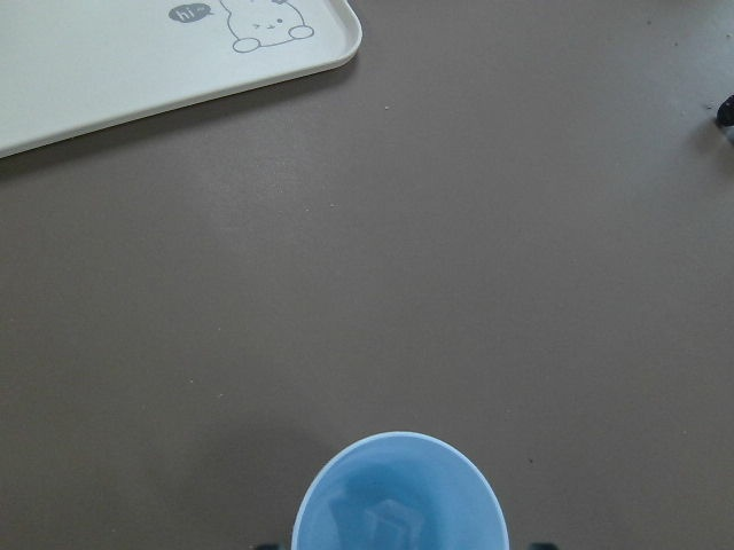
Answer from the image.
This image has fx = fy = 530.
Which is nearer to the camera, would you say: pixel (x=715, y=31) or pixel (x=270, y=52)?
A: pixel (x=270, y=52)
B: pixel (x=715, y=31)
A
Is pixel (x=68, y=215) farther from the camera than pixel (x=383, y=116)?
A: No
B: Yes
A
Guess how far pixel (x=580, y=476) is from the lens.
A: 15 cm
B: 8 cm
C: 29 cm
C
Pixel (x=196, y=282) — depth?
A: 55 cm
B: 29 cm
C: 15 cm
B
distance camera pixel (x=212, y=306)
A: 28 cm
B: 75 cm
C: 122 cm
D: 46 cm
A
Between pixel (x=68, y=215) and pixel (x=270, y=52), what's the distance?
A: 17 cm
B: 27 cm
A
